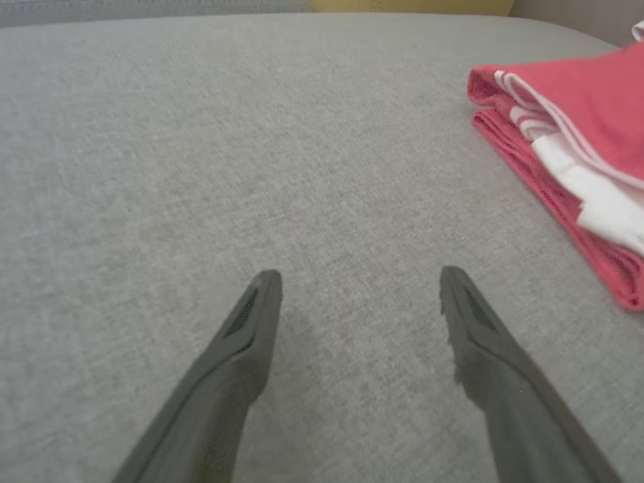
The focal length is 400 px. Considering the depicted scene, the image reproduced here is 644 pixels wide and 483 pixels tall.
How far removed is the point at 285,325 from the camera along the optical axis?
0.356ft

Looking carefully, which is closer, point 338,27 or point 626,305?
point 626,305

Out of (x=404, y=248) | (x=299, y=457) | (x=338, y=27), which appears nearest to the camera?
(x=299, y=457)

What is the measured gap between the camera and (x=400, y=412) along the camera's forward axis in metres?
0.099

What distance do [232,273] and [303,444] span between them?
0.050 meters

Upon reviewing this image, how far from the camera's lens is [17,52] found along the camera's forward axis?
0.186 metres

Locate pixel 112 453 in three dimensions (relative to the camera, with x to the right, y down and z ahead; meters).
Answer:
(-0.043, 0.043, 0.084)

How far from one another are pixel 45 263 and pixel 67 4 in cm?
38.4

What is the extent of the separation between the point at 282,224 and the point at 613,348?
11.7 cm

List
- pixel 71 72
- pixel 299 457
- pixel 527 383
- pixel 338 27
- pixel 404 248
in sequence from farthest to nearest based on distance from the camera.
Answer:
pixel 338 27, pixel 71 72, pixel 404 248, pixel 299 457, pixel 527 383

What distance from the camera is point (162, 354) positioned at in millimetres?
99

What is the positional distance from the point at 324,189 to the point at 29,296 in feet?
0.298

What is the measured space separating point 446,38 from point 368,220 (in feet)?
0.754

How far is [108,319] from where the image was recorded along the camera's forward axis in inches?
4.05

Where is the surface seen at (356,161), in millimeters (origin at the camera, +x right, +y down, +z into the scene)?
(14, -32, 161)

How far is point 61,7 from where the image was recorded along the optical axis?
378 millimetres

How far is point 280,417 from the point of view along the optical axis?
0.094 metres

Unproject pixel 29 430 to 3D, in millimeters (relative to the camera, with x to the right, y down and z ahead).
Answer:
(-60, 39, 85)

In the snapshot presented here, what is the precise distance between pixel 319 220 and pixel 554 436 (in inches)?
3.67

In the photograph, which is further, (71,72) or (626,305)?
(71,72)

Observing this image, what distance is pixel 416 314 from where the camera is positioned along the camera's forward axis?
0.118 m

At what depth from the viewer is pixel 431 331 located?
11.5 centimetres

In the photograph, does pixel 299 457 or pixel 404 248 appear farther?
pixel 404 248
